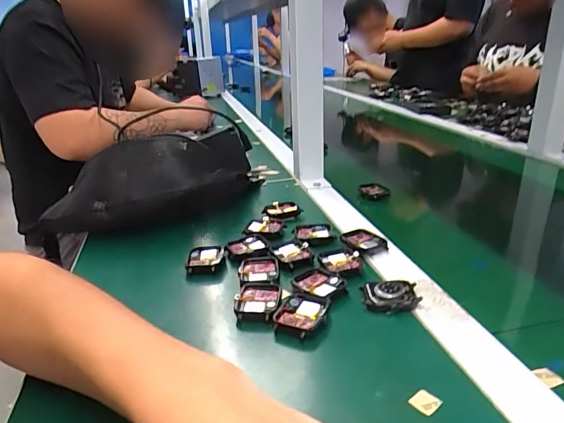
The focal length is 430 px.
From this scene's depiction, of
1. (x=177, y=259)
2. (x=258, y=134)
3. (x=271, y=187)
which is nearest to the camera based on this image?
(x=177, y=259)

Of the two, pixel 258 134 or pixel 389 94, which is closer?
pixel 258 134

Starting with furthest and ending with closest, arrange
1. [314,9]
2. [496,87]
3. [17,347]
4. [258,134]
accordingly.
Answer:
1. [496,87]
2. [258,134]
3. [314,9]
4. [17,347]

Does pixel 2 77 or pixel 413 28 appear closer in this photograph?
pixel 2 77

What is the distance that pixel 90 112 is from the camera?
80.1 centimetres

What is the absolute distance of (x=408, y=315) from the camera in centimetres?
35.7

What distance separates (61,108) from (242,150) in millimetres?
371

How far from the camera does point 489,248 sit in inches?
46.74

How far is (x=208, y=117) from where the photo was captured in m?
0.924

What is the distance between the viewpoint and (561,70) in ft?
2.311

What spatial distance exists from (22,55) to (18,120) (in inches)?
5.46

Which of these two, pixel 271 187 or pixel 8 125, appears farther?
pixel 8 125

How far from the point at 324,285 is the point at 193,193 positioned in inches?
8.29

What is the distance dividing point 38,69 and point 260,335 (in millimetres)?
703

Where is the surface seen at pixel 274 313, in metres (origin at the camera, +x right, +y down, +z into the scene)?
(-0.006, 0.082, 0.347)

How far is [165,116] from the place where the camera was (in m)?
0.912

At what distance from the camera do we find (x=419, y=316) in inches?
14.01

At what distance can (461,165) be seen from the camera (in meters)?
1.722

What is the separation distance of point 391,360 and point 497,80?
1.138 metres

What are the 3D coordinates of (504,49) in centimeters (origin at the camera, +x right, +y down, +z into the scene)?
(66.2, -48.3, 129.1)

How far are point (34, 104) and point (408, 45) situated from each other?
1245 mm

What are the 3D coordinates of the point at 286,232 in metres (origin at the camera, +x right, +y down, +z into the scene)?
(0.006, 0.024, 0.497)

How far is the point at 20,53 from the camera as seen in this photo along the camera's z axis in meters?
0.787
